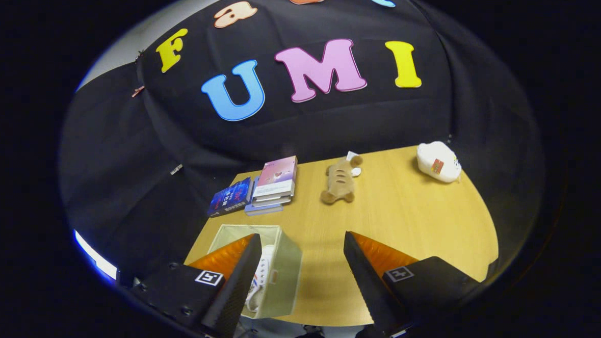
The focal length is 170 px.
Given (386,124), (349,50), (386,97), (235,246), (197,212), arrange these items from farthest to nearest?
(197,212) > (386,124) > (386,97) > (349,50) > (235,246)

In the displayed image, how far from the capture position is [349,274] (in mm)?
343

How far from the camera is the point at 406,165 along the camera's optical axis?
1.974 feet

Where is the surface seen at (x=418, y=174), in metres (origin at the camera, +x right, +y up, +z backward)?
(0.458, -0.024, -0.537)

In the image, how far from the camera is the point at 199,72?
62.9 centimetres

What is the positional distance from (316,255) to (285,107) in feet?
2.339

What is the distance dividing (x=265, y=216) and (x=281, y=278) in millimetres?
364

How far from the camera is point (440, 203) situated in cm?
39.1

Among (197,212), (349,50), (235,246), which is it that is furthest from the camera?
(197,212)

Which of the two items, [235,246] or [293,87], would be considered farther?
[293,87]

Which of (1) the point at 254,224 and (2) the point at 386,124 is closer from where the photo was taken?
(1) the point at 254,224

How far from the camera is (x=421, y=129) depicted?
2.377 ft

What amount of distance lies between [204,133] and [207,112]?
160 mm

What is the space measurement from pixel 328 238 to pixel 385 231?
17.4 centimetres

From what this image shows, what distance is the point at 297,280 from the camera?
366 mm

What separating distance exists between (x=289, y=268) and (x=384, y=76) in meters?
0.913

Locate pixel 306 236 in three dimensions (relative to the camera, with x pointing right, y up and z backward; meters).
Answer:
(0.017, -0.250, -0.503)

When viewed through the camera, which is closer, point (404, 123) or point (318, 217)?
point (318, 217)

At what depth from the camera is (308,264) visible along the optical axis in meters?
0.410

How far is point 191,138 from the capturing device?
0.921 meters

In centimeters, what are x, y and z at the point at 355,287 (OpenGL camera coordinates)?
(13.7, -34.3, -30.0)

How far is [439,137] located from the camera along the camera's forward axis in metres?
0.737

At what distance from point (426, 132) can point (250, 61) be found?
1.011m
